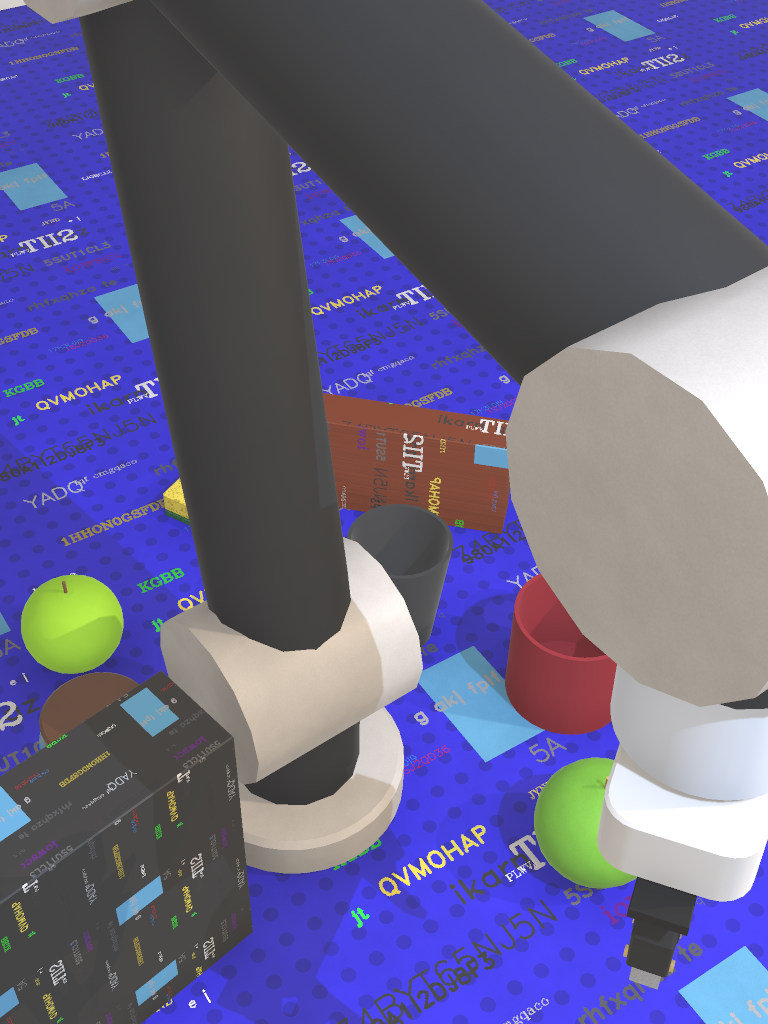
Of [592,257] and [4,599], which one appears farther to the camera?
[4,599]

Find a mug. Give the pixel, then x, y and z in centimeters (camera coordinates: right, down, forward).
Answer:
[550, 675], at (11.3, 11.1, 88.3)

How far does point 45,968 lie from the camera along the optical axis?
0.66 meters

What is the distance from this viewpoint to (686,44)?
1770mm

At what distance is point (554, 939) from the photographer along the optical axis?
80.6cm

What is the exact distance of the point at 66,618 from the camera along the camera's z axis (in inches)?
35.79

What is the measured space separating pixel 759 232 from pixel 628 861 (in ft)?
3.61

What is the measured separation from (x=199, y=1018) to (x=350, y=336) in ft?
2.25

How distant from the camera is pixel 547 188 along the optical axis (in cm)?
39.3

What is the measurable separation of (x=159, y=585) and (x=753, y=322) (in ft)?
2.41

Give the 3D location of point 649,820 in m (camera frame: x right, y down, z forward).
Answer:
(0.091, 0.105, 0.445)

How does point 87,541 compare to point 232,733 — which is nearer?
point 232,733

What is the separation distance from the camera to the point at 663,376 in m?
0.33

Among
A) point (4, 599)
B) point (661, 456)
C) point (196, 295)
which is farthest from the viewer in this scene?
point (4, 599)

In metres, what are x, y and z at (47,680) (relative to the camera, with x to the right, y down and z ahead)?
(-0.244, 0.122, 0.947)

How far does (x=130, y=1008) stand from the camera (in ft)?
2.43

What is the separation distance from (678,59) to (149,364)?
0.92 meters

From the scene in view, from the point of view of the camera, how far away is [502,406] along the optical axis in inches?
46.82
